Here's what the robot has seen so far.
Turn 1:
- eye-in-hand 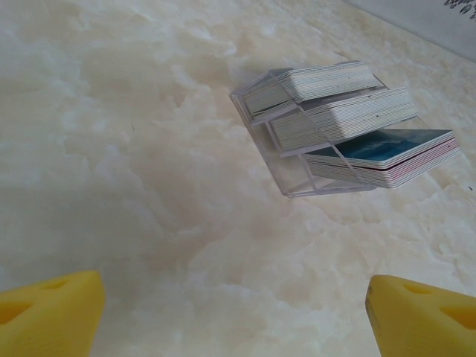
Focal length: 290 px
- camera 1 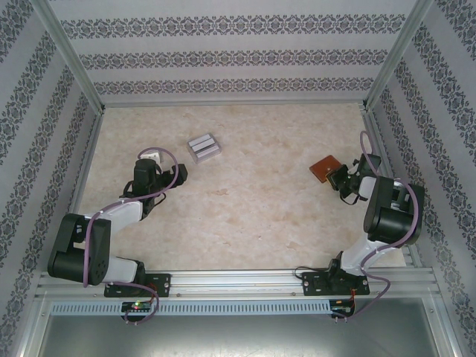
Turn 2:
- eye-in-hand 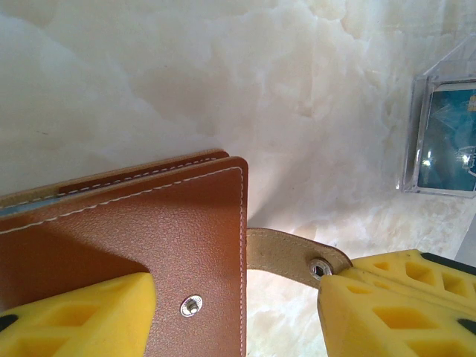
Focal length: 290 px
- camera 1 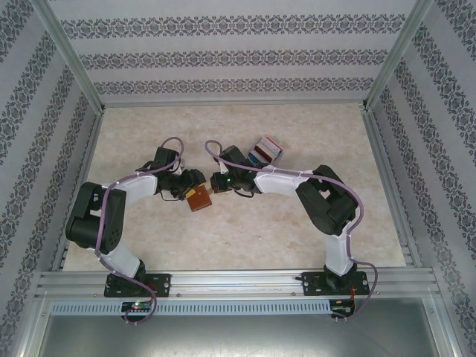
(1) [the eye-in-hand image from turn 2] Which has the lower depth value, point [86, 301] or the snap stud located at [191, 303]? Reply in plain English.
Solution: Comparing how far point [86, 301] and the snap stud located at [191, 303] are from the camera, the nearer is point [86, 301].
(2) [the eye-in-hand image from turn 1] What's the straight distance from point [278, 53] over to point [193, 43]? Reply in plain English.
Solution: The direct distance between point [278, 53] and point [193, 43] works out to 8.7 centimetres.
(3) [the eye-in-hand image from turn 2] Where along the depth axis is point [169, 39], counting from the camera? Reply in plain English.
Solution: Measured from the camera, point [169, 39] is 8.7 centimetres away.
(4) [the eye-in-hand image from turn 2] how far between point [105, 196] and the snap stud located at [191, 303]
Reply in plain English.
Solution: The distance separating point [105, 196] and the snap stud located at [191, 303] is roughly 5.5 centimetres.
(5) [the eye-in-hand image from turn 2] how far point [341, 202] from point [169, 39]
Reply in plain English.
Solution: The real-world distance between point [341, 202] and point [169, 39] is approximately 14.8 centimetres.
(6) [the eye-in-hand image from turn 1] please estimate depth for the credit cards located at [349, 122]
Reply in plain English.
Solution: Measured from the camera, the credit cards located at [349, 122] is 16.7 centimetres away.
